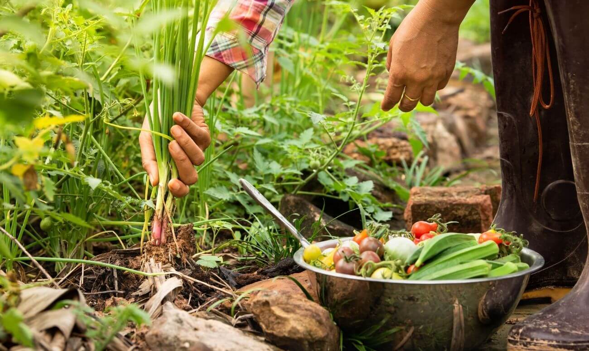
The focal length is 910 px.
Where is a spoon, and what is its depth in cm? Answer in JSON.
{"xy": [272, 211], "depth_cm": 111.4}
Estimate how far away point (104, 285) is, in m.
1.082
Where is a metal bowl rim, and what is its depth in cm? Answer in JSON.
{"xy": [335, 274], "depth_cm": 95.4}
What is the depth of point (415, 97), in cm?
120.0
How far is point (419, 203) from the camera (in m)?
1.448
